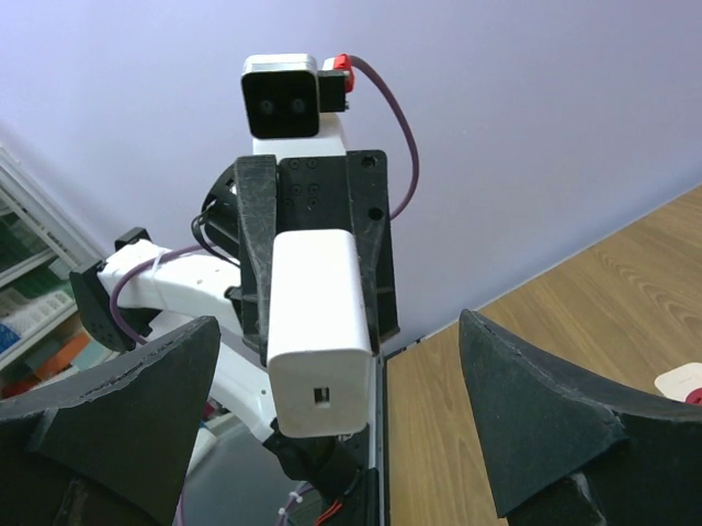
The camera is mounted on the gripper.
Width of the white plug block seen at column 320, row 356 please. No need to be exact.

3 cm

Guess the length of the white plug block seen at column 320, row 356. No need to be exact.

8 cm

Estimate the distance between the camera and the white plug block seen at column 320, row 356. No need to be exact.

13 cm

